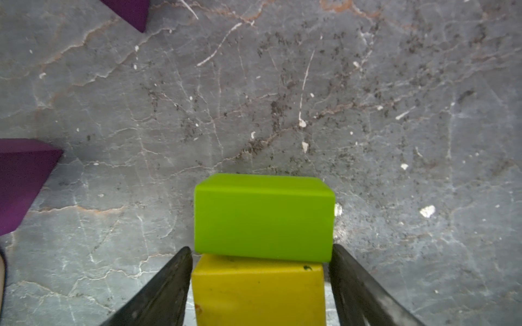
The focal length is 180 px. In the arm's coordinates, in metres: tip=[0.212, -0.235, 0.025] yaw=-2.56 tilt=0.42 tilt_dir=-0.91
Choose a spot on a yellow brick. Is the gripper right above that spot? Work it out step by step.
Yellow brick: pixel (258, 290)
Going straight down, the gripper lands at: (260, 258)
Offset right in the picture ≈ 0.000 m
Offset up in the picture ≈ 0.000 m
Picture right, in the arm's axes = (cos(yaw), sin(yaw)) = (cos(-2.56), sin(-2.56)) = (-0.836, -0.549)
Picture up, in the arm's axes = (-sin(yaw), cos(yaw)) = (0.549, -0.836)
Move = offset right × picture right + offset up × picture up = 0.000 × (-0.836, -0.549) + 0.000 × (0.549, -0.836) = (0.000, 0.000) m
New position = tip + move = (0.212, -0.235) + (0.000, 0.000) = (0.212, -0.235) m
Distance to move = √(0.000² + 0.000²) = 0.000 m
Lined up (within 0.02 m)? 0.000 < 0.02, so yes
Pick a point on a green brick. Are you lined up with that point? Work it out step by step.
Green brick: pixel (264, 217)
Going straight down, the gripper lands at: (260, 258)
Offset right in the picture ≈ 0.002 m
Offset up in the picture ≈ 0.029 m
Picture right, in the arm's axes = (cos(yaw), sin(yaw)) = (cos(-2.56), sin(-2.56)) = (-0.836, -0.549)
Picture up, in the arm's axes = (-sin(yaw), cos(yaw)) = (0.549, -0.836)
Move = offset right × picture right + offset up × picture up = 0.002 × (-0.836, -0.549) + 0.029 × (0.549, -0.836) = (0.014, -0.025) m
New position = tip + move = (0.212, -0.235) + (0.014, -0.025) = (0.226, -0.260) m
Distance to move = √(0.014² + (-0.025)²) = 0.029 m
Lined up (within 0.02 m)? 0.029 ≥ 0.02, so no
